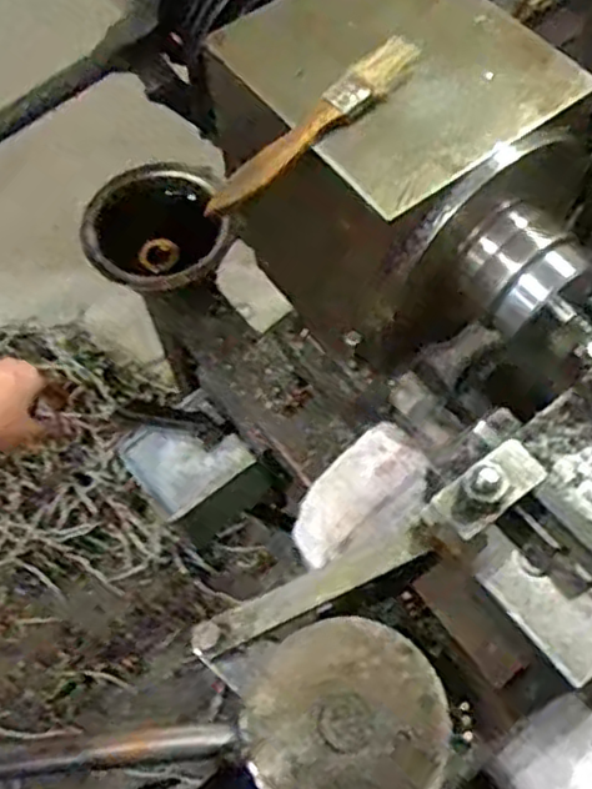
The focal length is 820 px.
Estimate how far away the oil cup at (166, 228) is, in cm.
72.9
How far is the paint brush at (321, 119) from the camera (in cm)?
44.2
